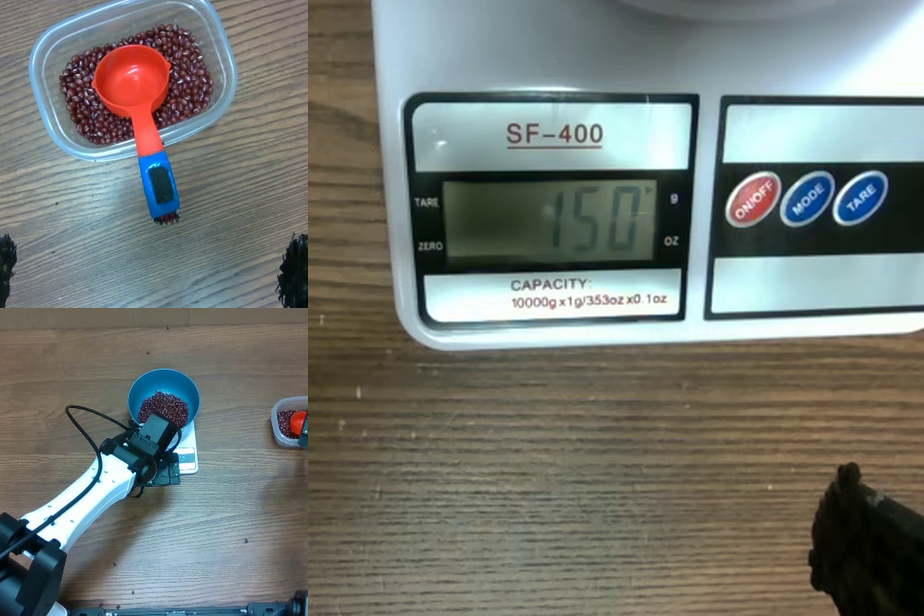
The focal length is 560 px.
Hey, is the scale seen at <835, 291> within 200 millimeters of your fingertips right now? Yes or no? Yes
